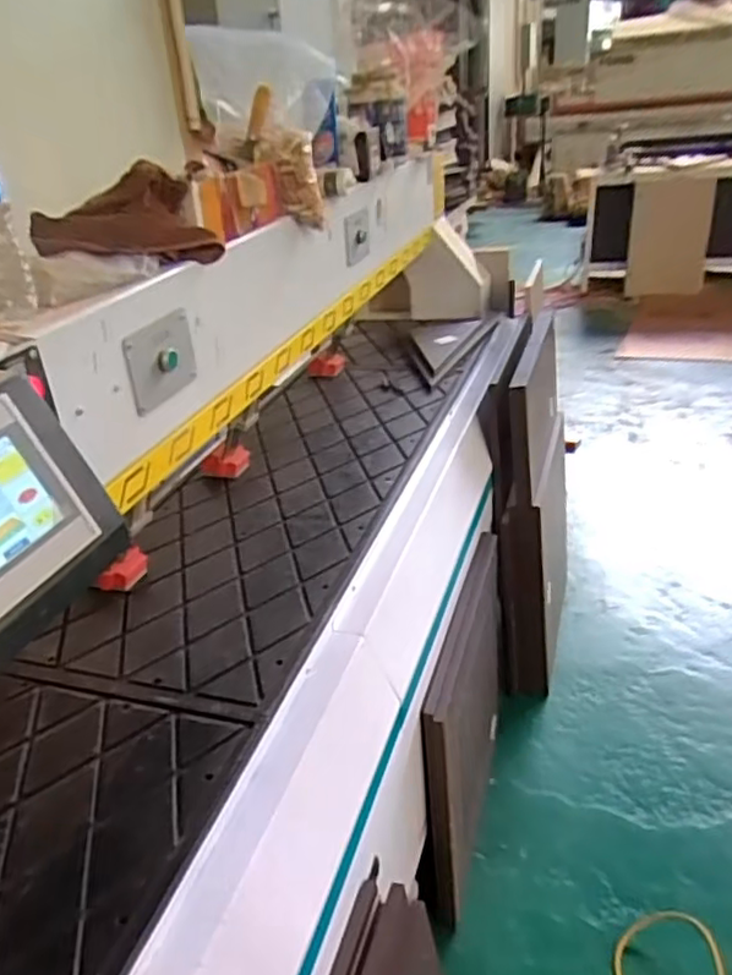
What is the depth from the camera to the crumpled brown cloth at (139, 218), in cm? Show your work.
Edges: (30, 234), (225, 245)
Actual size across the line of sight ≈ 25.1 cm
Size in the image = √((225 - 30)² + (245 - 234)²) = 195 px
Focal length ≈ 750 px
Distance from the camera = focal length · actual size / size in the image = 750 · 25.1 / 195 = 96.5 cm
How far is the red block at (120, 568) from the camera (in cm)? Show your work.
Edges: (101, 590), (142, 550)
Actual size across the line of sight ≈ 9.1 cm
Size in the image = √((142 - 101)² + (590 - 550)²) = 57 px
Distance from the camera = focal length · actual size / size in the image = 750 · 9.1 / 57 = 119.7 cm
